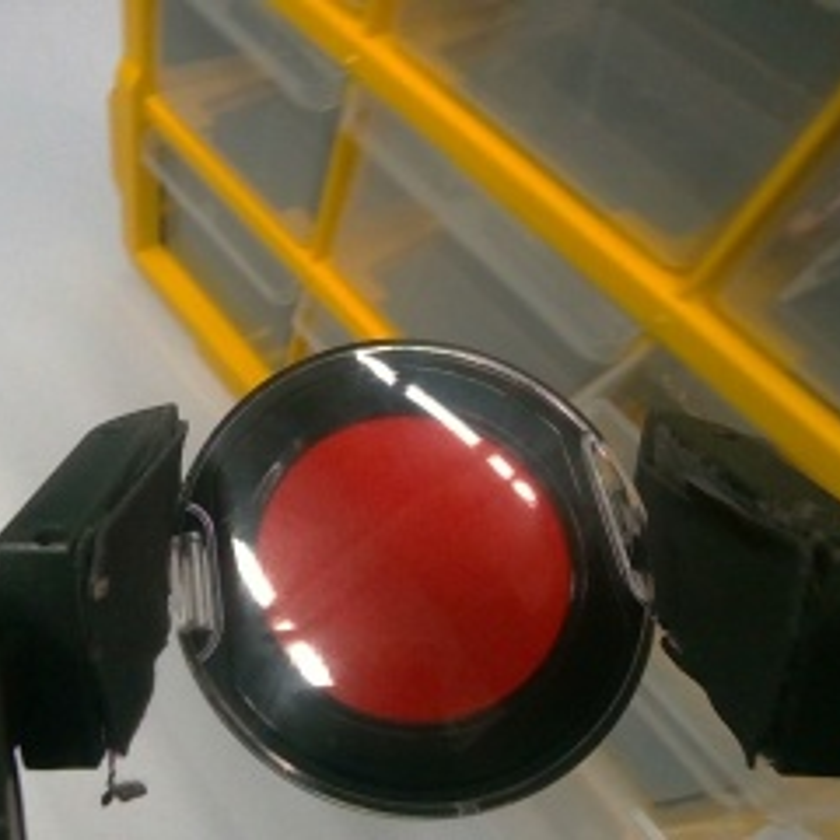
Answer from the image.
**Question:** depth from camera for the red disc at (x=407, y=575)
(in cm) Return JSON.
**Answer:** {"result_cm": 7.8}

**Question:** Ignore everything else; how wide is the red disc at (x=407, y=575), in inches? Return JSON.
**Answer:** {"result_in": 1.3}

